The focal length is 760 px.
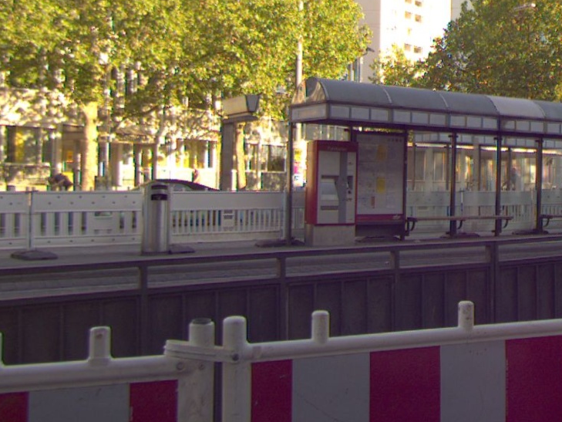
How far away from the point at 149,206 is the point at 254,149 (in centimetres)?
4215

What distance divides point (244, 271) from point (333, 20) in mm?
29018

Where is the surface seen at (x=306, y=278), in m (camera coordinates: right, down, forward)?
(0.38, 0.90, 10.81)

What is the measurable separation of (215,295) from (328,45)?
102 ft

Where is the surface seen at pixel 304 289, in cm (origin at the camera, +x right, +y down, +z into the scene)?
(32, 95, 987)

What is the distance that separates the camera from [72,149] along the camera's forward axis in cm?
4317

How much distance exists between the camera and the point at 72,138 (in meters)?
43.2

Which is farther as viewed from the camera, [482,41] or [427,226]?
[482,41]

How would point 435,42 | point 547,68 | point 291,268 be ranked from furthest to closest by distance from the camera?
point 435,42 → point 547,68 → point 291,268

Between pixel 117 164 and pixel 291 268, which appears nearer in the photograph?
pixel 291 268

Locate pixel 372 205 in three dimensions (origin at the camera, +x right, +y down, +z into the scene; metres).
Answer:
(1.90, -0.11, 15.83)

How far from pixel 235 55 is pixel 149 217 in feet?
72.9

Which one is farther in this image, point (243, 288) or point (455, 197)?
point (455, 197)

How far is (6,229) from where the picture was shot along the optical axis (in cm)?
1352

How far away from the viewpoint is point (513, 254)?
45.0ft

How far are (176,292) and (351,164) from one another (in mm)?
5907

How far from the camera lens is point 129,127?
145 feet

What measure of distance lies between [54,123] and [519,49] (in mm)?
28778

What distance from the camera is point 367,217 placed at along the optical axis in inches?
621

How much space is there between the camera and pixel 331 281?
10.7 meters

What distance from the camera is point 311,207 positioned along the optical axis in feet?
48.2

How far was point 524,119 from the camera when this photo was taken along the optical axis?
15435mm

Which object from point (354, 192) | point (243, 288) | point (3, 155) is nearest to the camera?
point (243, 288)
